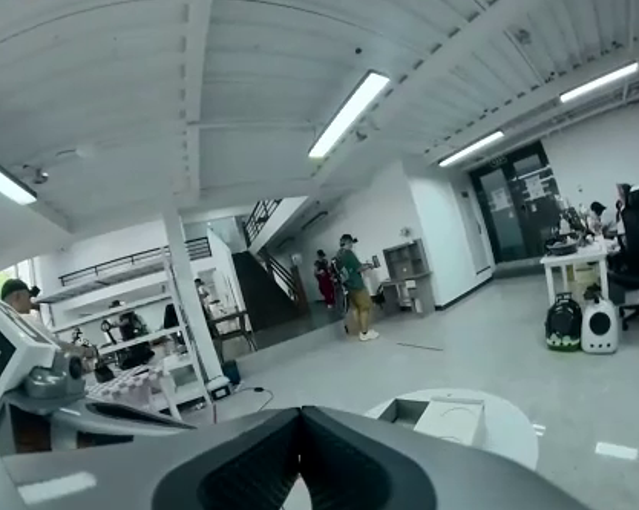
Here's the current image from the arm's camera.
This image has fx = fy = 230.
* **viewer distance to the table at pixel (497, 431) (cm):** 39
